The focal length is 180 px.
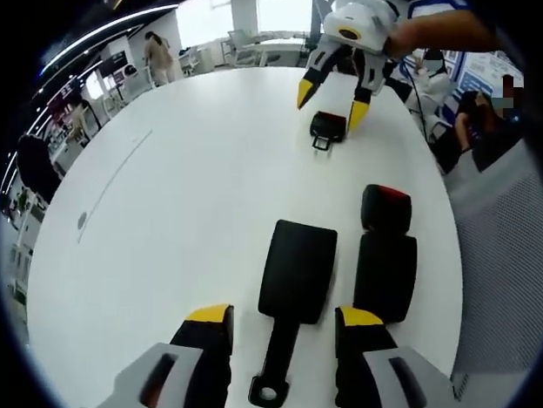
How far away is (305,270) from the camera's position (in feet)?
0.41

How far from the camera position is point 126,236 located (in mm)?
184

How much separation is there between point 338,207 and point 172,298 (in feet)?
0.64

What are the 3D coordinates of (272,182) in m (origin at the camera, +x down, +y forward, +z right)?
(-0.025, 0.211, 0.001)

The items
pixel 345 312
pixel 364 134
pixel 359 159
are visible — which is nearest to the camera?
pixel 345 312

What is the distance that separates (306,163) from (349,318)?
0.19 metres

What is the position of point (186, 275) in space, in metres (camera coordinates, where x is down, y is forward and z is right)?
(0.067, 0.156, -0.083)

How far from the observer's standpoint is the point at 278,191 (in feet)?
0.67

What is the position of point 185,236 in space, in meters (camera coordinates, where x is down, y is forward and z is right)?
(0.033, 0.179, -0.092)

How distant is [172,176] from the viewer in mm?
232

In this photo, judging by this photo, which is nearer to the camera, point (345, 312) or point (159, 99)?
point (345, 312)

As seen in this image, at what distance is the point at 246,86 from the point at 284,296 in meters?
0.47

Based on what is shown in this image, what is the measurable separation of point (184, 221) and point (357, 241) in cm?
18.4

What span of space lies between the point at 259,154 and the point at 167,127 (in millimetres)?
238

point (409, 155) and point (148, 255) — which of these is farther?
point (409, 155)

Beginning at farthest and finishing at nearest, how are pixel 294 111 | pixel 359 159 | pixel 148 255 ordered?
1. pixel 294 111
2. pixel 359 159
3. pixel 148 255

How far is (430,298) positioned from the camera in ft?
0.39

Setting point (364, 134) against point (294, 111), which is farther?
point (294, 111)

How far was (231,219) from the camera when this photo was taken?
0.19 metres

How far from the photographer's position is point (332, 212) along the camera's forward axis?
0.18 meters

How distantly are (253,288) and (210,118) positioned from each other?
0.31 meters

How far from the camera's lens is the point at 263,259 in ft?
0.53

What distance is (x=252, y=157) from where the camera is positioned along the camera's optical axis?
0.24 meters
